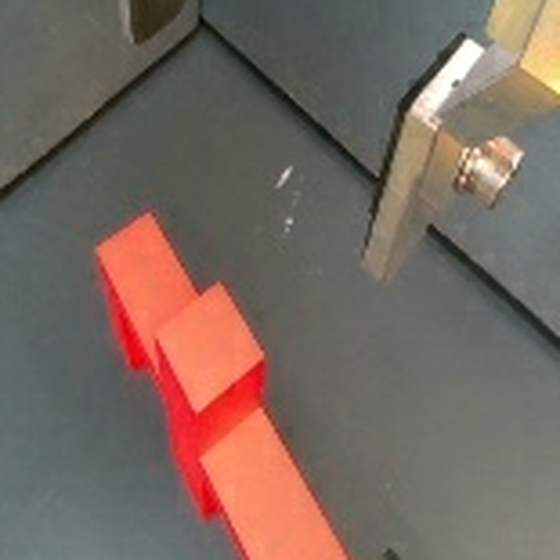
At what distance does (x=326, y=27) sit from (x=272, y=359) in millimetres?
172

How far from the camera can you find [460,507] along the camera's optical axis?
0.965ft

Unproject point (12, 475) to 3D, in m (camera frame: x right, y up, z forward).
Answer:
(-0.135, -0.074, 0.279)

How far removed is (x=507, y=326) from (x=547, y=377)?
2.8cm

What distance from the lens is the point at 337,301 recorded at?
0.337 metres

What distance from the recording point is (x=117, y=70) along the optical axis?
38.4 centimetres

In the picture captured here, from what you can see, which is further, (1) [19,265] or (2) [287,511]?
(1) [19,265]

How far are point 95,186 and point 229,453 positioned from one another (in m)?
0.192

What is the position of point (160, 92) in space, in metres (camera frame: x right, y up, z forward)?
(-0.086, 0.102, 0.397)

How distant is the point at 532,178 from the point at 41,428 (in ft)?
0.951

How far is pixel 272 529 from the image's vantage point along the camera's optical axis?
0.216 meters

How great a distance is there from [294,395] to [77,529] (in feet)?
0.397

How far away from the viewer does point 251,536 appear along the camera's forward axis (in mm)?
214

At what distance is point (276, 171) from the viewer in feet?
1.228

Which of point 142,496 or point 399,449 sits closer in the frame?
point 142,496

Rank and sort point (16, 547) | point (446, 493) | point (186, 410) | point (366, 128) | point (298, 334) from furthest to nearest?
point (366, 128) → point (298, 334) → point (446, 493) → point (16, 547) → point (186, 410)

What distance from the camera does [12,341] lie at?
30.8cm

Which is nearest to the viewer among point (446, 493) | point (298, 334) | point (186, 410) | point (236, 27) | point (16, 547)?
point (186, 410)

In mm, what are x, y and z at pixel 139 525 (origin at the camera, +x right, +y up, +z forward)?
(-69, -89, 276)

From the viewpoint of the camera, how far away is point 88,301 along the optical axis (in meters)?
0.323

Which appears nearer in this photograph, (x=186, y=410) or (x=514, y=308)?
(x=186, y=410)

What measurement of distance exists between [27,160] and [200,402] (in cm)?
22.4

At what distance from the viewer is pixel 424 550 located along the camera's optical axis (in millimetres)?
284
